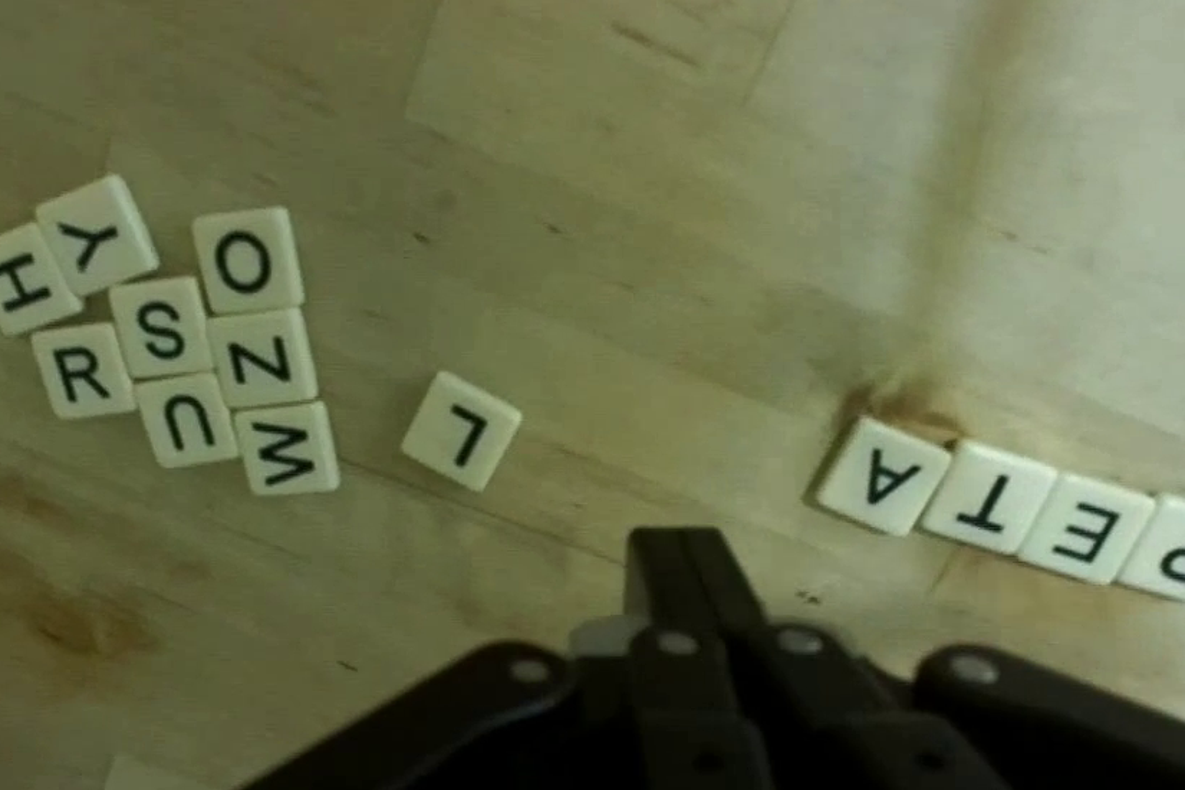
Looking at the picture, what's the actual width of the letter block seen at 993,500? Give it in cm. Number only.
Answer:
1.8
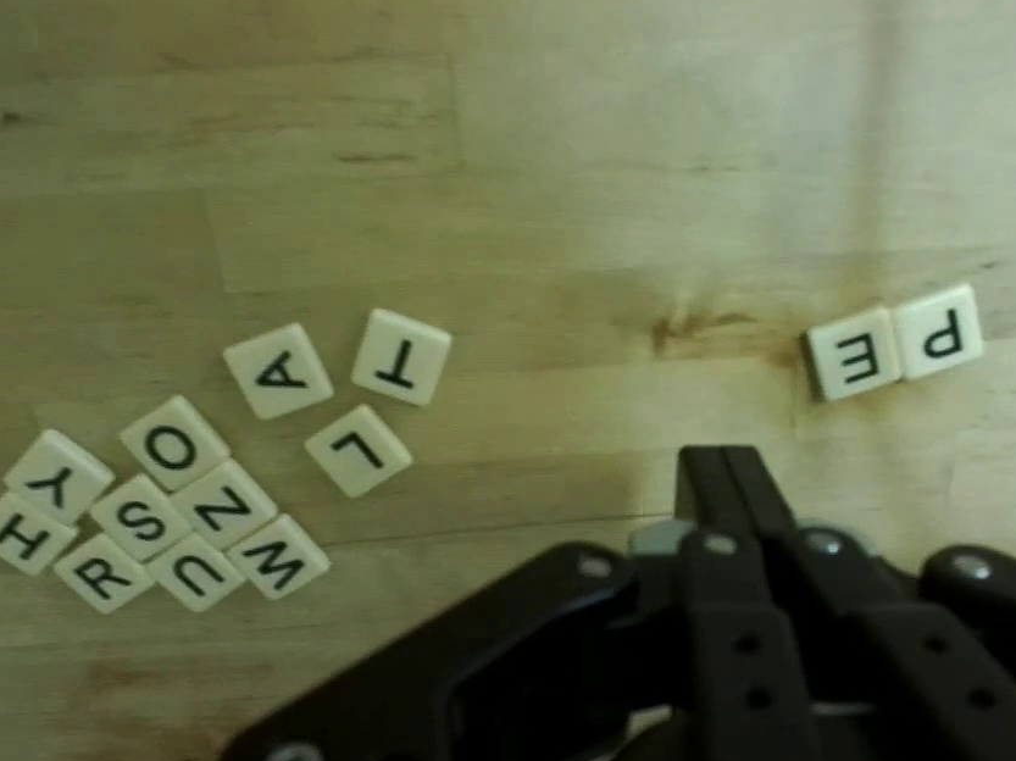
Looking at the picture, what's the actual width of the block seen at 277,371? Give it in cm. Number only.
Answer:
2.0
